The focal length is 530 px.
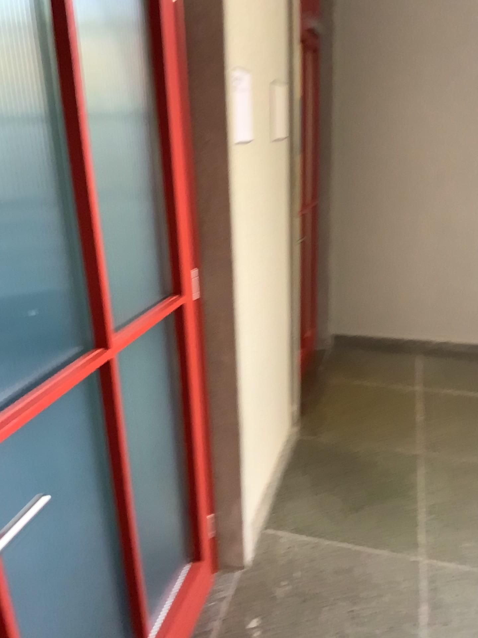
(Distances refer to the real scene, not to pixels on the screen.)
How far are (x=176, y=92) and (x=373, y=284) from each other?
2716mm

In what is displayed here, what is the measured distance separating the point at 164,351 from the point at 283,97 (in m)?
1.27

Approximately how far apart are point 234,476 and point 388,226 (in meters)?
2.46

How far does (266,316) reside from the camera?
87.8 inches

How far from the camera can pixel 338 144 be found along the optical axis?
362 cm

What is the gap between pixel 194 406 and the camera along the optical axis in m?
1.67

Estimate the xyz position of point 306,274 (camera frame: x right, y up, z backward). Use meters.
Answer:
(0.43, 0.28, -3.45)

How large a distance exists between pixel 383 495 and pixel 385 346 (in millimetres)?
1742

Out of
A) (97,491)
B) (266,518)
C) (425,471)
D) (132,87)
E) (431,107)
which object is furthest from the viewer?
(431,107)

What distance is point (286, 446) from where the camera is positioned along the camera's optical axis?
8.92ft

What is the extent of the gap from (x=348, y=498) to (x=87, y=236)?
1.79 metres

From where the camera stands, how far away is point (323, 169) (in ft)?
12.0

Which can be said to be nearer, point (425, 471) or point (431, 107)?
point (425, 471)

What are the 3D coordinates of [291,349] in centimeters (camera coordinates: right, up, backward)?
(28, -17, -284)

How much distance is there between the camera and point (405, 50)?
3.34 meters

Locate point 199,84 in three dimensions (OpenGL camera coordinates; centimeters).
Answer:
(-11, 64, -145)

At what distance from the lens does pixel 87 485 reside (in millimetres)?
1145

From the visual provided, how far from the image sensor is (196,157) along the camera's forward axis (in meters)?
1.51

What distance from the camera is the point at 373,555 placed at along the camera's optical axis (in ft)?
6.60

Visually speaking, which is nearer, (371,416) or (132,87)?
(132,87)

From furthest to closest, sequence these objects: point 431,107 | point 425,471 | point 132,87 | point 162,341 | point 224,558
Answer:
point 431,107 > point 425,471 > point 224,558 > point 162,341 > point 132,87

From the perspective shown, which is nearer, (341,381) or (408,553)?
(408,553)

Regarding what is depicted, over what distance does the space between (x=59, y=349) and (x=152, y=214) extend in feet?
1.73
